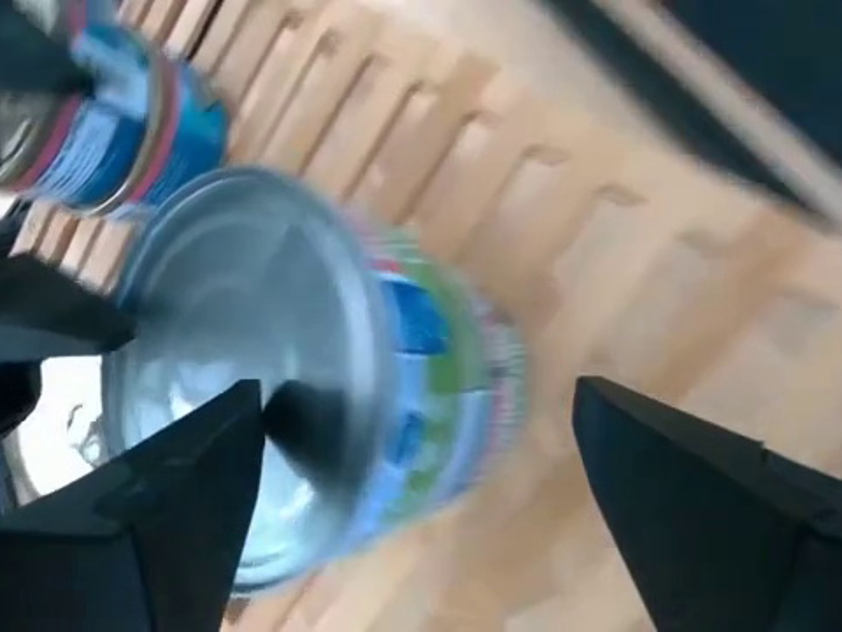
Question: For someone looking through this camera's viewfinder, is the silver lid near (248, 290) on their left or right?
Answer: left

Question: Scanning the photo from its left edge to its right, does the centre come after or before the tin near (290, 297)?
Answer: after

